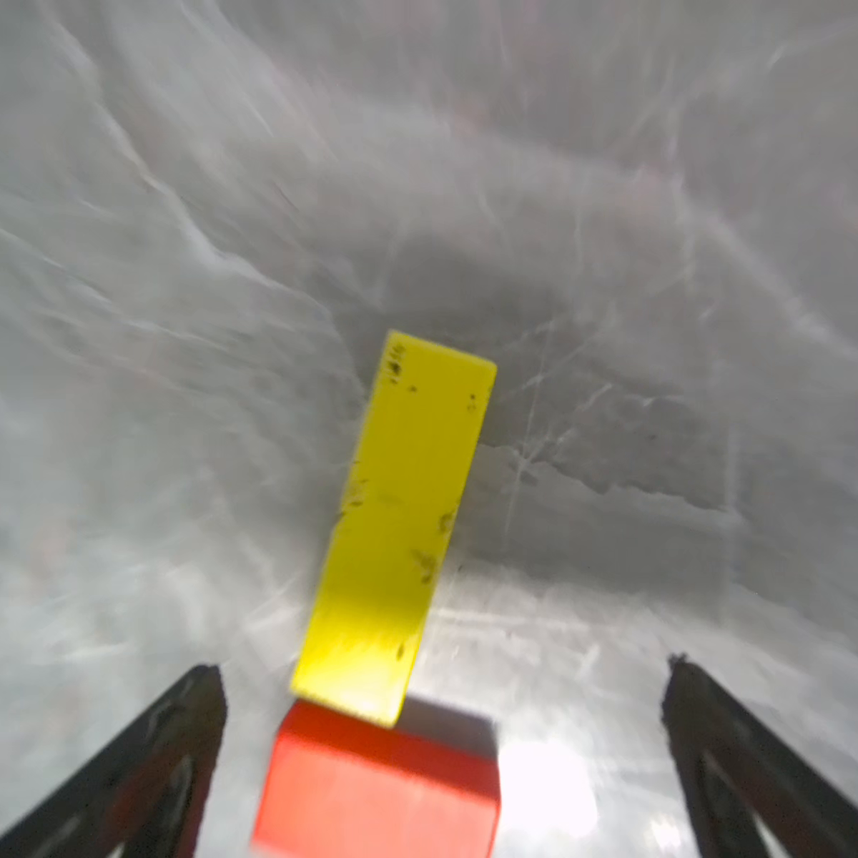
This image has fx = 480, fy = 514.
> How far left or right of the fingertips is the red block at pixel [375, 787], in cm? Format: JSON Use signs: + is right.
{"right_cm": -1.3}
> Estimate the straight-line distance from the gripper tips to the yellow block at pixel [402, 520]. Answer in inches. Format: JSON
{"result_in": 1.5}
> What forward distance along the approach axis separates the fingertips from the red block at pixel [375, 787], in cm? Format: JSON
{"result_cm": 0.7}
